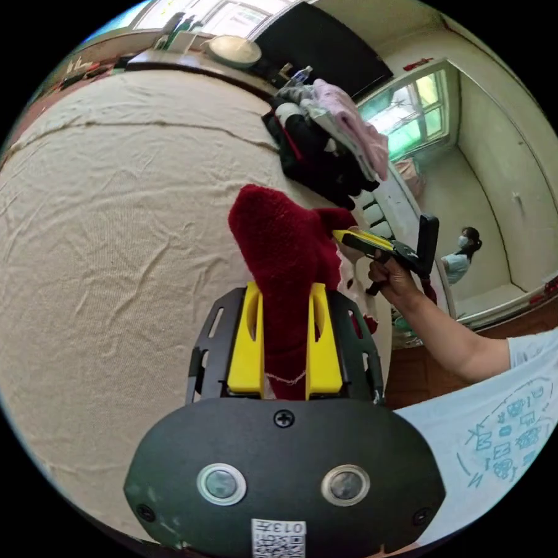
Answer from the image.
How far away from the viewer does the spot at <179, 176> sit? Answer: 23.8 centimetres
What's the range from the camera to the spot at <234, 269>? Answer: 25.5 centimetres
Which object has the greater depth, the spot at <173, 328> or the spot at <295, 429>? Answer: the spot at <173, 328>
From the camera, how far is the spot at <163, 374>? Answer: 15.3 centimetres
In this picture, how far from the camera is the spot at <387, 270>? Answer: 31.2 centimetres
How far is the spot at <139, 295> from me, looking through this camera? Answer: 16.4 centimetres
What distance separates the spot at <179, 176> from the spot at <295, 429>? Answer: 34.1 centimetres
